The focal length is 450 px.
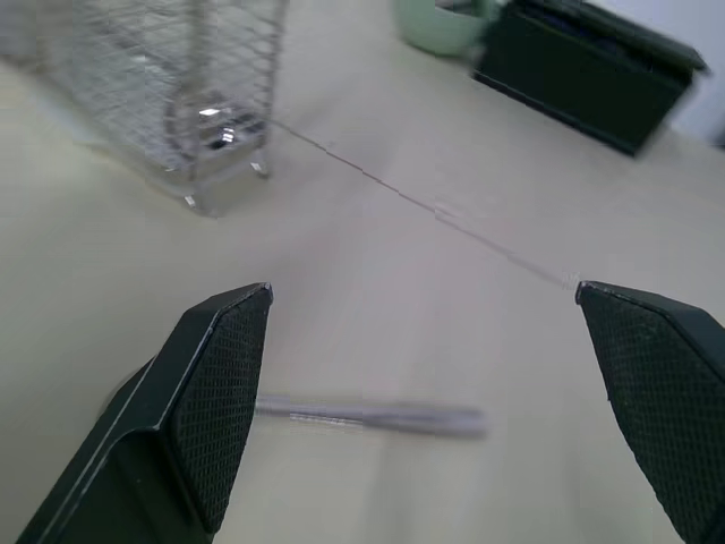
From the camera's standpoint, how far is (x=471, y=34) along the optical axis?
0.501 m

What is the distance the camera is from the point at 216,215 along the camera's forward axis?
0.263 meters

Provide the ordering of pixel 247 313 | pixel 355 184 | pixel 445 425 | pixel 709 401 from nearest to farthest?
pixel 709 401
pixel 247 313
pixel 445 425
pixel 355 184

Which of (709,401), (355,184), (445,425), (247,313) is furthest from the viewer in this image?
(355,184)

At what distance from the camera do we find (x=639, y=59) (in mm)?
441

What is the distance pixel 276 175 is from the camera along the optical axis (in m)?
0.301

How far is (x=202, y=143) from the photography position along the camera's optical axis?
10.15 inches

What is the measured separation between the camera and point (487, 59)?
47.9 centimetres

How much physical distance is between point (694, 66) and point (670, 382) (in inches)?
19.78

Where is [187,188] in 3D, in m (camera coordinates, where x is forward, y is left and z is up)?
(0.263, 0.100, 0.049)

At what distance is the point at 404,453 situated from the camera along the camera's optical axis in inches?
7.54

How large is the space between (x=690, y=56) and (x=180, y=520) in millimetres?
569

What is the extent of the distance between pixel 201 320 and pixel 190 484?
0.025 metres

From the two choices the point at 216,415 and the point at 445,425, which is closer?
the point at 216,415

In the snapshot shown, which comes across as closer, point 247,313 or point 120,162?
point 247,313

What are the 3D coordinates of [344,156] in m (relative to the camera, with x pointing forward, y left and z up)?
(0.338, 0.009, 0.086)

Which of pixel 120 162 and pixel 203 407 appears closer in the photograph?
pixel 203 407

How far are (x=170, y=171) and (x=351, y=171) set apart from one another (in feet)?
0.415

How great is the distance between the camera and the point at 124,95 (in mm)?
257

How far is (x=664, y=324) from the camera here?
73 mm

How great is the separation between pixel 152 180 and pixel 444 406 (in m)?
0.209

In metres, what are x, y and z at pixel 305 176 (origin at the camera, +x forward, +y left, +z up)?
(0.309, 0.036, 0.066)

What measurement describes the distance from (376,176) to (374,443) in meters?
0.203
